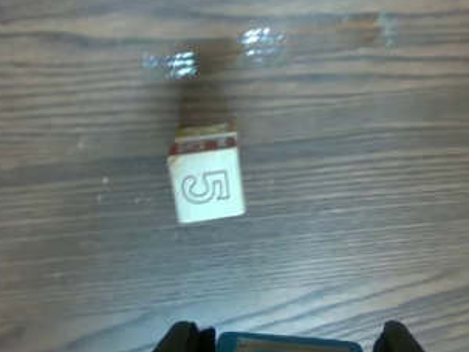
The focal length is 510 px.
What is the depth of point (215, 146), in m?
0.220
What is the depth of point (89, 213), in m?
0.274
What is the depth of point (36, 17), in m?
0.246
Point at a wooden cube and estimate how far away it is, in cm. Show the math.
Position in the image: (203, 158)
Edge pixels: (171, 177), (239, 169)
Size in the image = √((239 − 171)² + (177 − 169)²) = 68 px
Actual size ≈ 2.9 cm
Distance = focal length × actual size / size in the image = 510 × 2.9 / 68 = 21.8 cm
